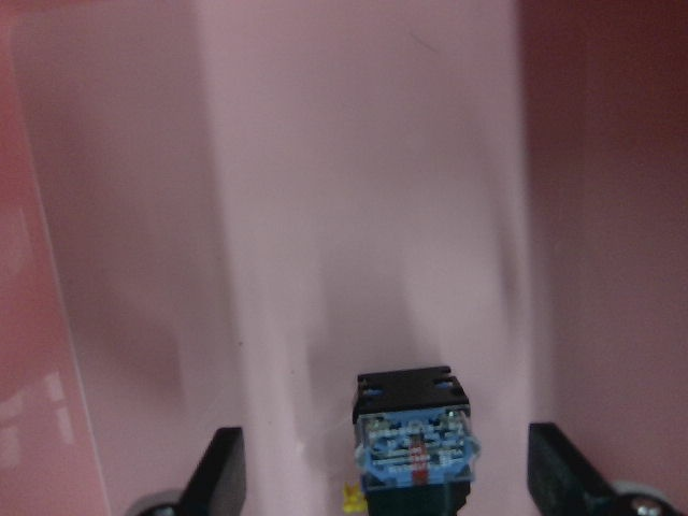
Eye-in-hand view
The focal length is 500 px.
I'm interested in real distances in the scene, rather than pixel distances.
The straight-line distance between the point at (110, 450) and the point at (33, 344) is 0.045 m.
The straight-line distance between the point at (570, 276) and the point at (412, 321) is 0.054 m.
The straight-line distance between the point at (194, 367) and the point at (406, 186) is 0.094 m.
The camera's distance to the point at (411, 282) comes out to 0.164 m.
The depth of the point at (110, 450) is 0.176 m.
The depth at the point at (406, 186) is 0.158 m.
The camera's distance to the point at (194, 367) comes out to 0.170 m.
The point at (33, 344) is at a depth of 0.169 m.
